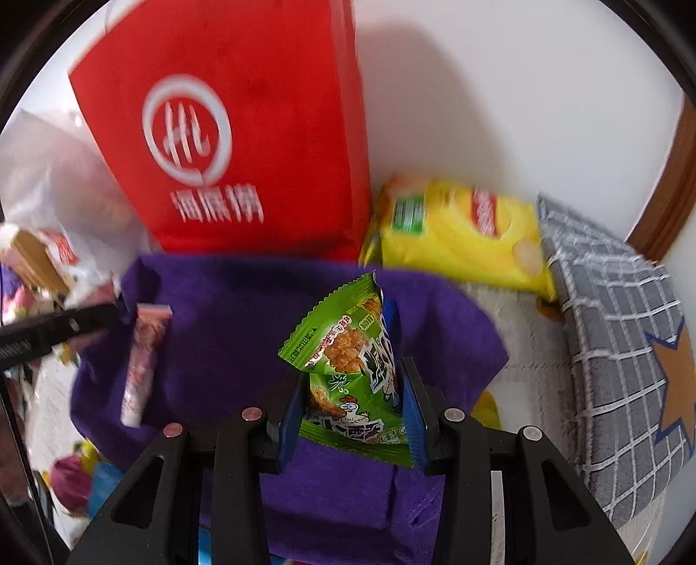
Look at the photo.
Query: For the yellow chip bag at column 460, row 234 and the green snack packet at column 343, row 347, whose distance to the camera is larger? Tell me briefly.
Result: The yellow chip bag, by depth.
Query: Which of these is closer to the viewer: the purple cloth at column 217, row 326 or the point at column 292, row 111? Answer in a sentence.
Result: I'd say the point at column 292, row 111.
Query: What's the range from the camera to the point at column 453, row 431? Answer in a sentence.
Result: I'd estimate 2.7 inches.
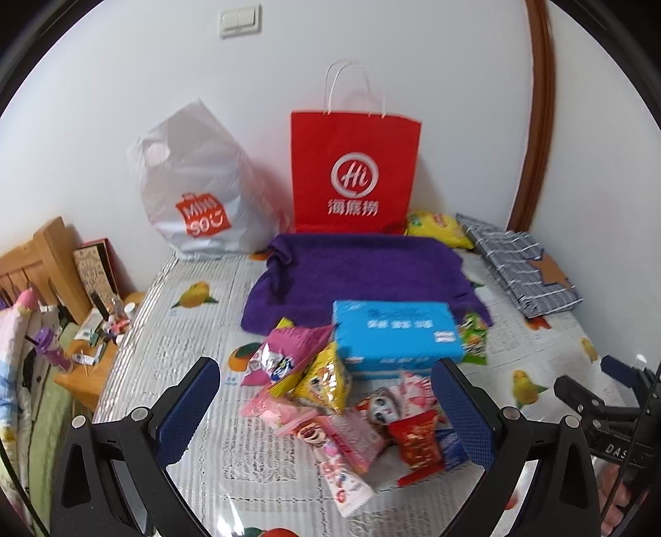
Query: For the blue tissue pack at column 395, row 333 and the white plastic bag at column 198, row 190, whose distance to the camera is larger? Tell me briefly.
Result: The white plastic bag, by depth.
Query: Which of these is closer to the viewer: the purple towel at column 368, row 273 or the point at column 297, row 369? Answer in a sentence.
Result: I'd say the point at column 297, row 369.
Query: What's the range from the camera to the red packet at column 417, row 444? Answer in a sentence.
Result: I'd estimate 7.6 inches.
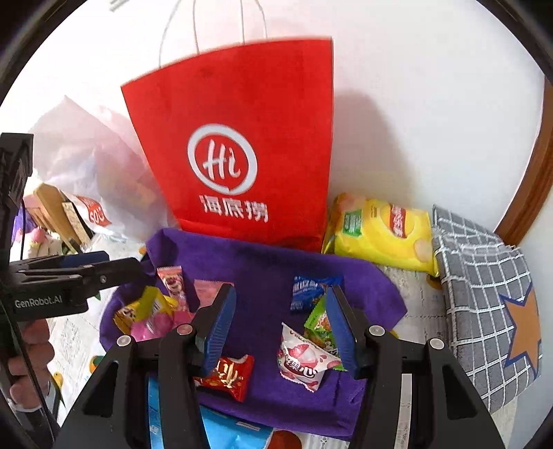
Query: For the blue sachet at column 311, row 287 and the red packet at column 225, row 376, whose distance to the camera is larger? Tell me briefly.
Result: The blue sachet, by depth.
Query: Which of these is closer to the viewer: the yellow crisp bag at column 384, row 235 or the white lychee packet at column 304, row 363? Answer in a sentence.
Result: I'd say the white lychee packet.
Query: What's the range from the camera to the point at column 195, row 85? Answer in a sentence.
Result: I'd estimate 5.6 inches.
